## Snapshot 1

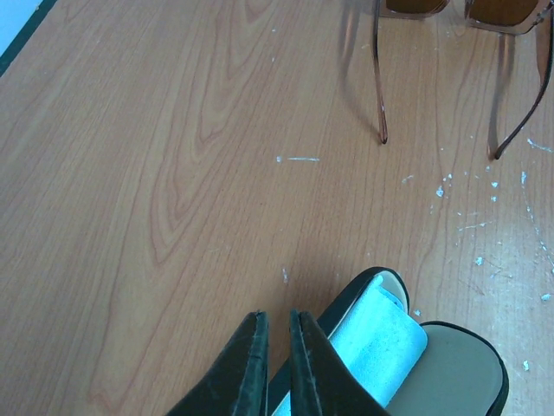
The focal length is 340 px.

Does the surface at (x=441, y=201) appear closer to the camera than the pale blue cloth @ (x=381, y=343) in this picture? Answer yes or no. No
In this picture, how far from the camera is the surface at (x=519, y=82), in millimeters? 293
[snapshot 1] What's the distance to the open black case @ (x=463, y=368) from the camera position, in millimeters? 177
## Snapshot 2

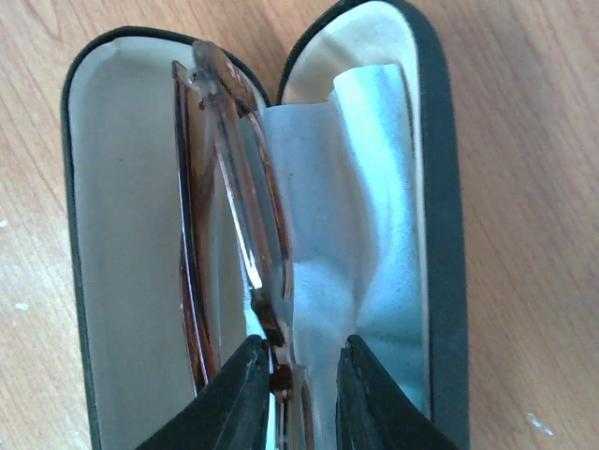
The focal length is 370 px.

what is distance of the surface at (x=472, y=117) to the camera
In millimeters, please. 115
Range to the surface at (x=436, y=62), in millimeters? 71
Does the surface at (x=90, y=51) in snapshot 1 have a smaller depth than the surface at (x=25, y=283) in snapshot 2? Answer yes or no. No
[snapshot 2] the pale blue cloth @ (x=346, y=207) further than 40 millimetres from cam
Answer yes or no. Yes
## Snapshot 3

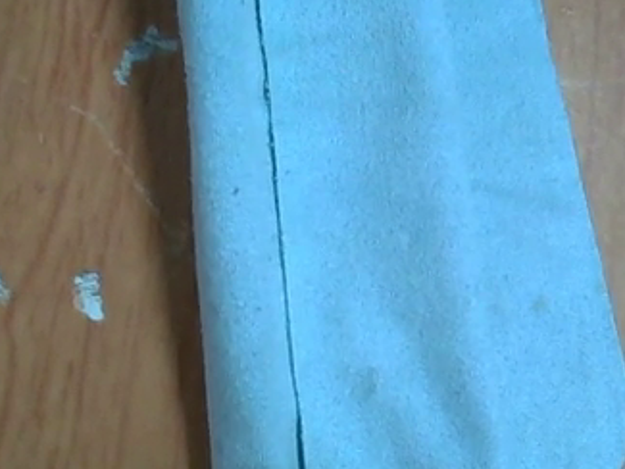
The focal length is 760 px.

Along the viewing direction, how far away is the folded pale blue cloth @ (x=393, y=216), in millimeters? 101
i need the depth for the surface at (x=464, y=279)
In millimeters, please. 100
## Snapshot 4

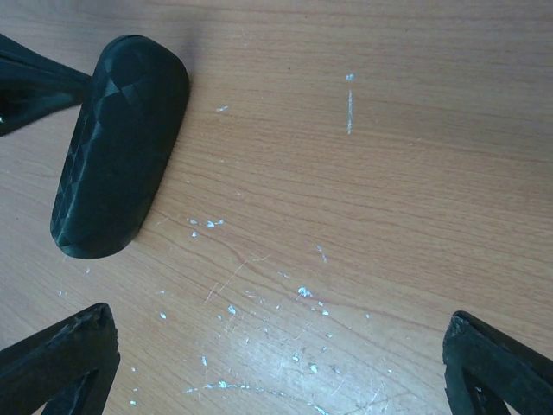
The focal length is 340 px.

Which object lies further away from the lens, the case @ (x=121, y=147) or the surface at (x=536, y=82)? case @ (x=121, y=147)
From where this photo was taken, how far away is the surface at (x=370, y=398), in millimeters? 177
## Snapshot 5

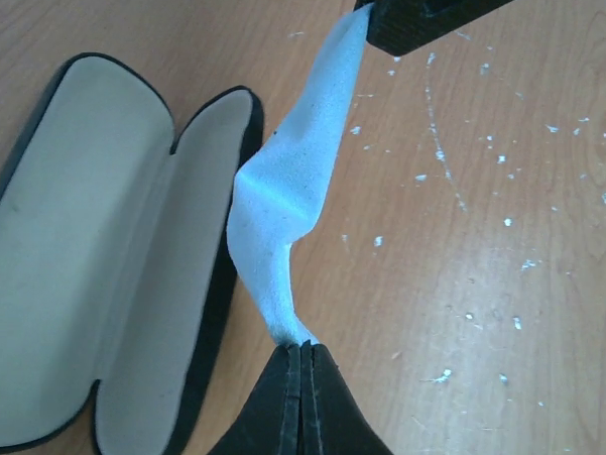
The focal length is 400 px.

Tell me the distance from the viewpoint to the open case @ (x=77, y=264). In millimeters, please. 164
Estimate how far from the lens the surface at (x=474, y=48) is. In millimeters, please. 270
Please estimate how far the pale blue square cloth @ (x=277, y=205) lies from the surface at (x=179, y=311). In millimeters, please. 64
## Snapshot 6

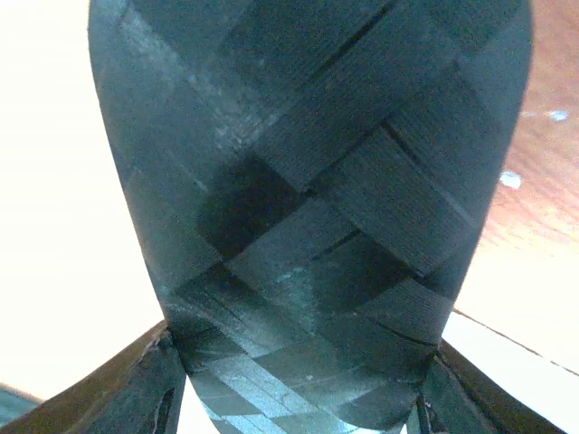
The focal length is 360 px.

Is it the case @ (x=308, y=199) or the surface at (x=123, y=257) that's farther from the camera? surface at (x=123, y=257)
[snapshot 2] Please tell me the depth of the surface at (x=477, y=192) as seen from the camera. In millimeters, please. 116
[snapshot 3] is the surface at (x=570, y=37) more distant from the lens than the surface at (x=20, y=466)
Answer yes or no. Yes
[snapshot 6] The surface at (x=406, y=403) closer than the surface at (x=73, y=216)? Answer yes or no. Yes
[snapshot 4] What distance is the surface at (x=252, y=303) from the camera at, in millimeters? 217
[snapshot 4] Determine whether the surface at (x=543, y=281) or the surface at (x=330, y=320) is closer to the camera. surface at (x=543, y=281)
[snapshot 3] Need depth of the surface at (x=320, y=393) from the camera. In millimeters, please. 96
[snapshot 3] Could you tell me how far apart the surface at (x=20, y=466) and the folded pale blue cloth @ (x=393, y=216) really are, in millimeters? 57
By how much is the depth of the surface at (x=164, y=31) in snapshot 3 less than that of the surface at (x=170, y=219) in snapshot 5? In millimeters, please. 75
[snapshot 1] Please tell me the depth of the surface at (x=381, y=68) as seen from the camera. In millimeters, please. 299
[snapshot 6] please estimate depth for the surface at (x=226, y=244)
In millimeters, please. 61
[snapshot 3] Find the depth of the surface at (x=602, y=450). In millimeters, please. 104
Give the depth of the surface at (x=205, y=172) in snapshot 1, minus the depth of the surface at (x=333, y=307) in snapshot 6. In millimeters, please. 196
